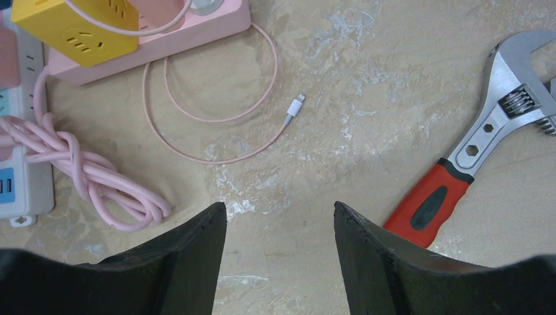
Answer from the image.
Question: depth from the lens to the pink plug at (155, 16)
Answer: roughly 22.6 cm

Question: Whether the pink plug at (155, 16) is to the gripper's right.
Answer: no

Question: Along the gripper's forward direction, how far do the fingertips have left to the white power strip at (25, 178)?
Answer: roughly 9.5 cm

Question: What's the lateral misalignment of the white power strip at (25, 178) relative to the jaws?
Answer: left: 25.1 cm

